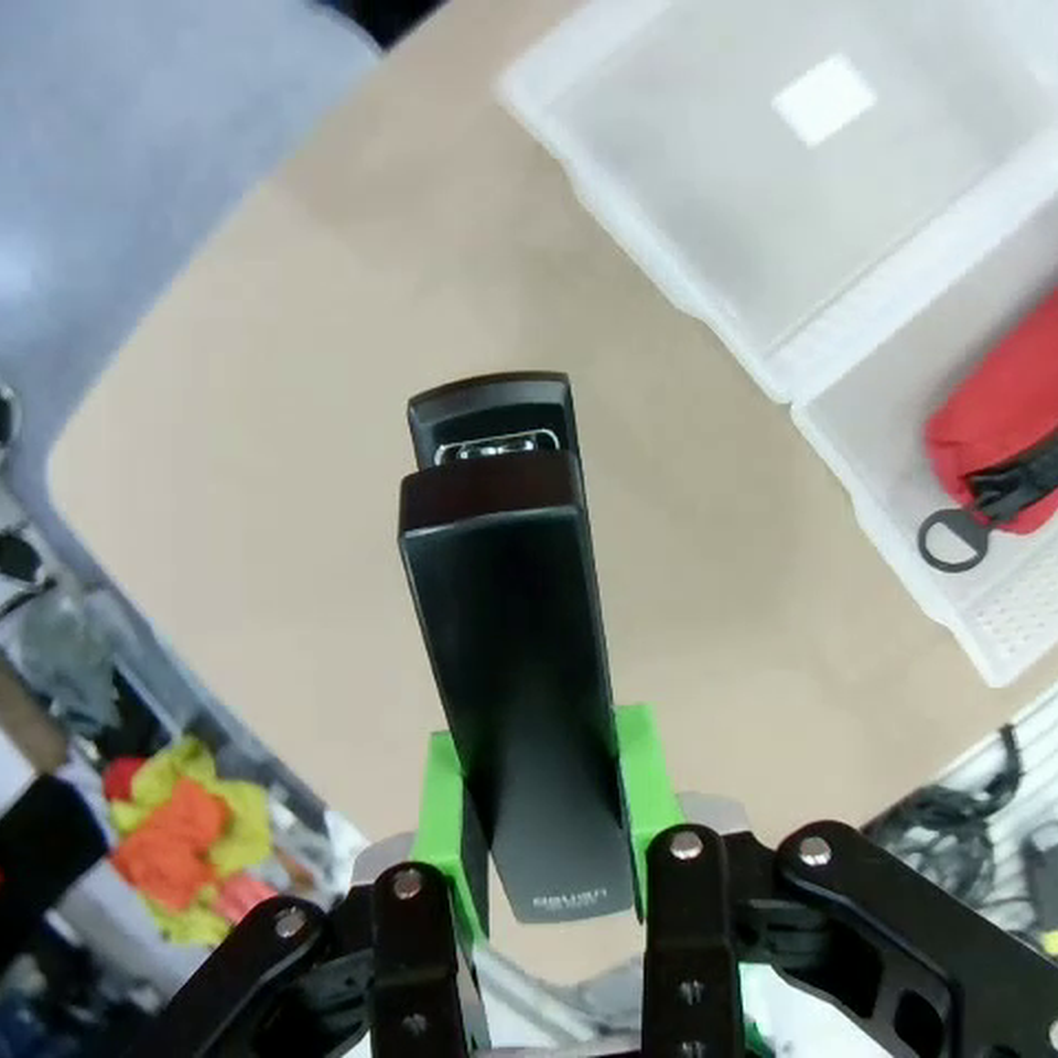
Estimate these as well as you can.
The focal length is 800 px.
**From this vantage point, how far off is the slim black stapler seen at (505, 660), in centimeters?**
11.7 cm

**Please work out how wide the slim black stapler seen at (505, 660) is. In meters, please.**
0.026 m

